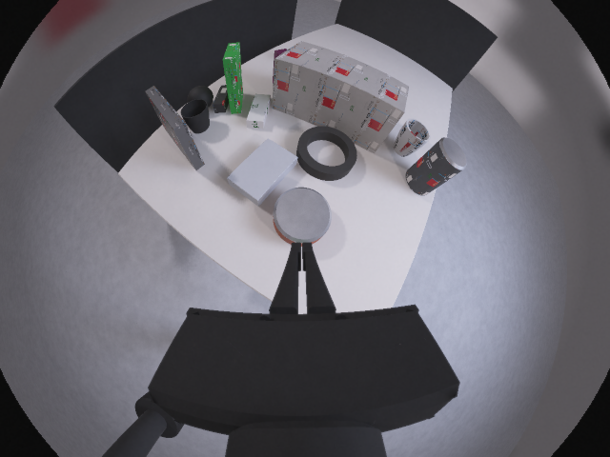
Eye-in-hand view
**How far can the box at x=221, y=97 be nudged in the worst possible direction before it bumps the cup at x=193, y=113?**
2.0 cm

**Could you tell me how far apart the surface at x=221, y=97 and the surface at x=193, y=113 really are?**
6.7 cm

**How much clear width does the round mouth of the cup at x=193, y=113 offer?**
5.0 cm

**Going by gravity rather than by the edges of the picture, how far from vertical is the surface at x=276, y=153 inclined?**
90 deg

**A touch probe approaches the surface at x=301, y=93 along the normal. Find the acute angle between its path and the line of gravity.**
90 deg

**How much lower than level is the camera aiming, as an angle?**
72 deg

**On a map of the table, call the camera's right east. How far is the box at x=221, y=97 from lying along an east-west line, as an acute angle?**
89 deg

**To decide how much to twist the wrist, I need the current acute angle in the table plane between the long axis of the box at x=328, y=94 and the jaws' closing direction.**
25 deg

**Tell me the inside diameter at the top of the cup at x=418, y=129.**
5.2 cm

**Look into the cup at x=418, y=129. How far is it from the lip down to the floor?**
7.2 cm

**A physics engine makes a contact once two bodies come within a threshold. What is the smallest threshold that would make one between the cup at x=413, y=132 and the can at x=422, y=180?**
2.0 cm

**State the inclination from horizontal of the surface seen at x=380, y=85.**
0 deg

